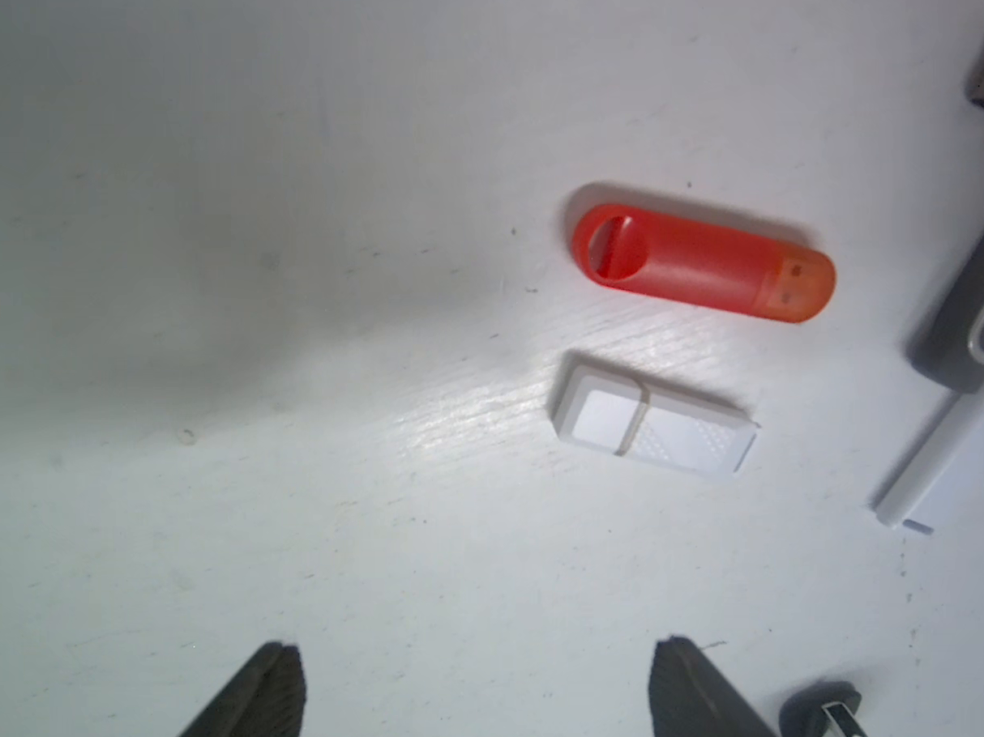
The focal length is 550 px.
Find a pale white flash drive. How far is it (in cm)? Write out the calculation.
Location: (617, 415)
Edges: (645, 461), (666, 389)
Apparent size = sqrt((666 - 645)**2 + (461 - 389)**2) = 75 px
True size ~ 1.8 cm
Depth = focal length * true size / apparent size = 550 * 1.8 / 75 = 13.2 cm
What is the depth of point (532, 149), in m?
0.11
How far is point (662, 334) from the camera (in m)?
0.14
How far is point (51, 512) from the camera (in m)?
0.13
